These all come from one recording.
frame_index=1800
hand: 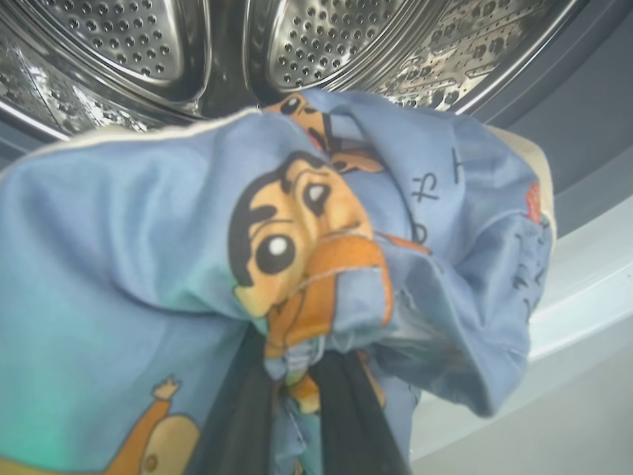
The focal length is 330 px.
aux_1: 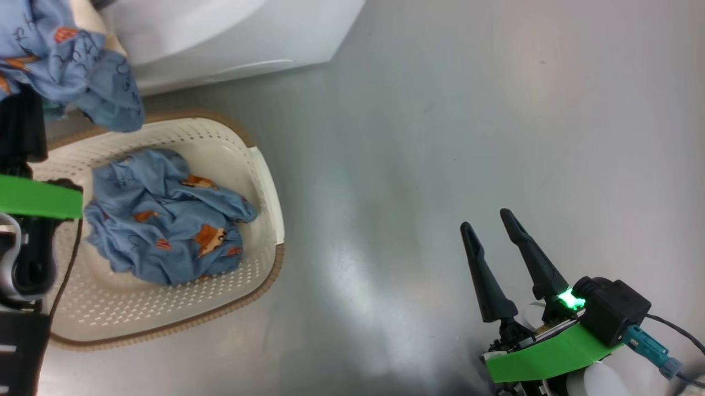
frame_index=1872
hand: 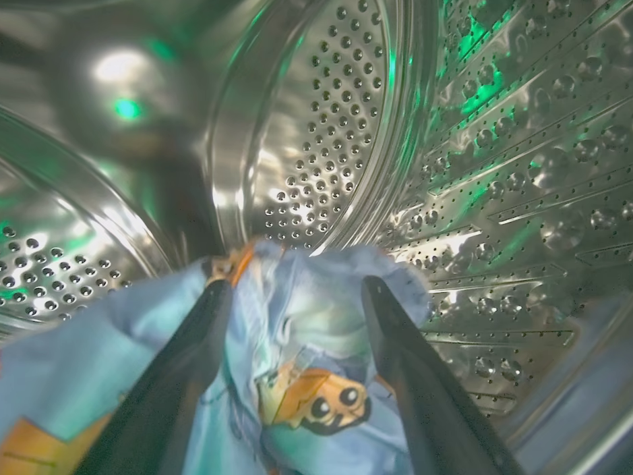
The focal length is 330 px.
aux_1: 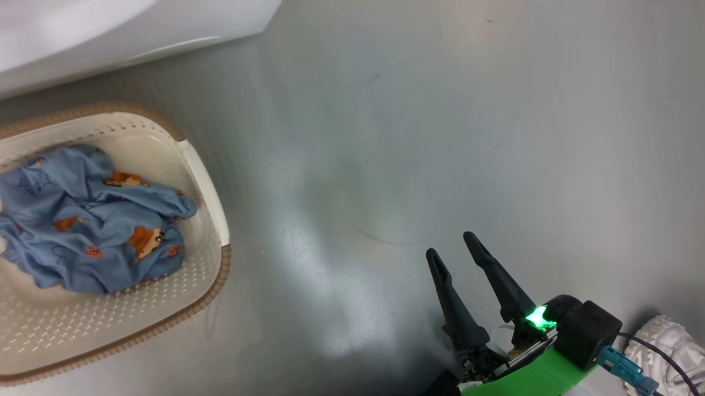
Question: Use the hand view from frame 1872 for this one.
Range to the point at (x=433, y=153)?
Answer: About 28.8 cm from the camera.

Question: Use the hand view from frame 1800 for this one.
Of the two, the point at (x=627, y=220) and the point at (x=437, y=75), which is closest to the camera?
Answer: The closer one is the point at (x=627, y=220).

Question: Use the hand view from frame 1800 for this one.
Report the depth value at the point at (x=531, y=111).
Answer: Approximately 14.5 cm.

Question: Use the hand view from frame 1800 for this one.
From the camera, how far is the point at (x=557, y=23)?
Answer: Maybe 15.2 cm.

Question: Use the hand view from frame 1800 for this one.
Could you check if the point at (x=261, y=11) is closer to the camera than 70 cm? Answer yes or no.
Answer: Yes

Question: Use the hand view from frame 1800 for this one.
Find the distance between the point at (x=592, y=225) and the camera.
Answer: 13.6 cm or so.

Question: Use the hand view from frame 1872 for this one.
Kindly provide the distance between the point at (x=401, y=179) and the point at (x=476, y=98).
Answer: The distance is about 9.1 cm.

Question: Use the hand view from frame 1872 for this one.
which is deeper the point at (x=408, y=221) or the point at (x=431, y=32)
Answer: I think the point at (x=408, y=221).

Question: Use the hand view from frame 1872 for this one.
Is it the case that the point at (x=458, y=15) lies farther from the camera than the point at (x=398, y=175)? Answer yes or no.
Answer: No

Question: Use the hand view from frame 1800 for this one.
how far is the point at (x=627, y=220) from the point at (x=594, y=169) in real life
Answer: Close to 4.3 cm.

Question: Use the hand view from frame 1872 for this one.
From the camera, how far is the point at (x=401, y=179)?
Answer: I'd estimate 31.2 cm.

